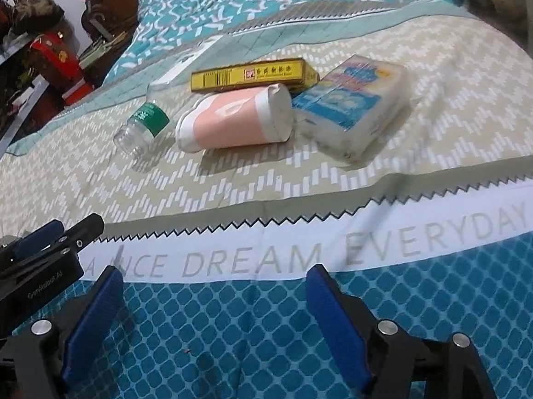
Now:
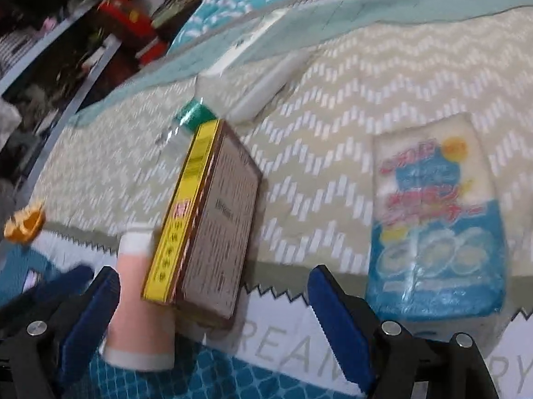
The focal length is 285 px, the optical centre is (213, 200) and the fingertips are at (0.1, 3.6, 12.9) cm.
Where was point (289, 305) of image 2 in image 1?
[249, 229]
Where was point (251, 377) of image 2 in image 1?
[232, 291]
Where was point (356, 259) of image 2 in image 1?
[295, 187]
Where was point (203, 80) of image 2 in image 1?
[154, 89]
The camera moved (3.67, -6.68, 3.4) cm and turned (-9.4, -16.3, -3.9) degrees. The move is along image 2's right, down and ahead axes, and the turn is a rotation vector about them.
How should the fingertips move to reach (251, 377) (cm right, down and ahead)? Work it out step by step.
Match in image 1: (232, 291)
Lens distortion: too large to triangulate
Depth ≈ 13.5 cm
Right of the camera ≈ 2.1 cm
Down from the camera ≈ 9.8 cm
From the fingertips = (right, down, depth) − fingertips = (2.1, 9.8, 13.5) − (0.1, 3.6, 12.9) = (2.0, 6.2, 0.6) cm
If I closed now, would that point be between the fingertips? no
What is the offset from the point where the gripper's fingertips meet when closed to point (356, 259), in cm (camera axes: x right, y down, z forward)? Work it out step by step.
Match in image 1: (295, 187)
Lens distortion: large, but it has little effect on this depth
With the camera's turn undone = (295, 187) rotated by (9.4, 16.3, 3.9) degrees = (399, 144)
Disparity in y = 144 − 259 = -115 px
Pixels from centre = 144 − 200 = -56 px
Depth = (focal length × move down − pixels from centre × move ahead) / disparity = (285 × (-6.68) − (-56) × 3.4) / (-115) = (-1903.8 − (-190.4)) / (-115) = -1713.4 / (-115) = 14.9 cm
Right of the camera ≈ 8.4 cm
Down from the camera ≈ 3.4 cm
From the fingertips = (right, down, depth) − fingertips = (8.4, 3.4, 14.9) − (0.1, 3.6, 12.9) = (8.3, -0.2, 2.0) cm
If I closed now, would that point be between the fingertips? no
